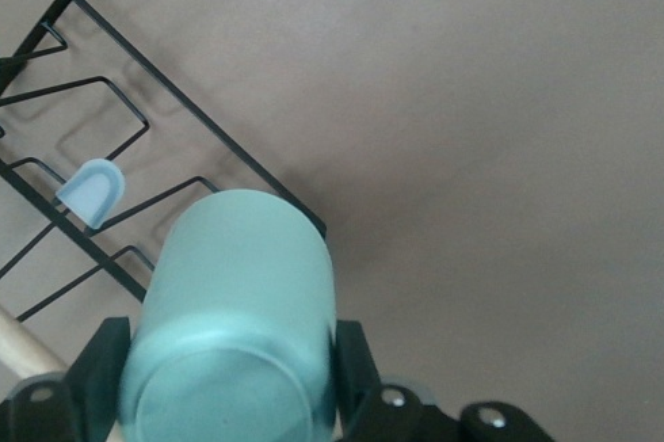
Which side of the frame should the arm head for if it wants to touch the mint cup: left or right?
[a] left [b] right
[a] left
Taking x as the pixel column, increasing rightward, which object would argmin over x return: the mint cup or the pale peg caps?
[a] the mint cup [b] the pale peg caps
[b] the pale peg caps
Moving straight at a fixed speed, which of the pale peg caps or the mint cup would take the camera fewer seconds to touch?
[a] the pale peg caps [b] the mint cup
[b] the mint cup
